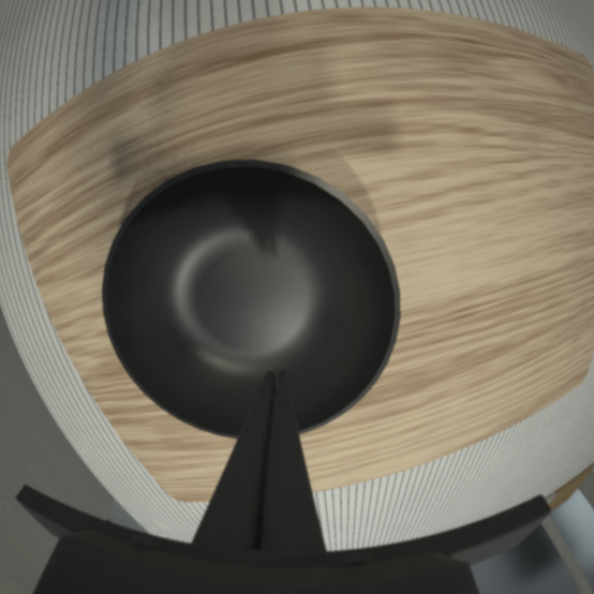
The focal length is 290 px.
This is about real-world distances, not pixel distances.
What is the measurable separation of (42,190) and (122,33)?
115mm

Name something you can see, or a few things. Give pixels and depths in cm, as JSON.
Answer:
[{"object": "bowl", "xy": [250, 295], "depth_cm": 15.8}]

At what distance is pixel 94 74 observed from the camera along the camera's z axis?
10.9 cm

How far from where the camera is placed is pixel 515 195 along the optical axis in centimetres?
14.5

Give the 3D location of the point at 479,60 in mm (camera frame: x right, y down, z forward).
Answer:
(118, -152, 113)

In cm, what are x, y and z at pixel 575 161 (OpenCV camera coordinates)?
(22.3, -10.9, 13.4)

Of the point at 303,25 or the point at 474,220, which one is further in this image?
the point at 474,220

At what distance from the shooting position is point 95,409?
0.634 feet

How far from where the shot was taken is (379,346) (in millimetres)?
142

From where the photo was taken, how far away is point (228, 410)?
0.532 ft

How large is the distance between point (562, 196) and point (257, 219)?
0.747 ft

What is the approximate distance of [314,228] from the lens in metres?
0.14

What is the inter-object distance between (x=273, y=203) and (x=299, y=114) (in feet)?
0.17

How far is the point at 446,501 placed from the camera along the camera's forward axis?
10.74 inches

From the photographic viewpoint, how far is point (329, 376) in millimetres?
161

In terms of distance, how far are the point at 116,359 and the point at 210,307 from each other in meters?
0.09

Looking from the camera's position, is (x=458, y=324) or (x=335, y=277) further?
(x=458, y=324)

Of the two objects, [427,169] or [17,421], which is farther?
[17,421]
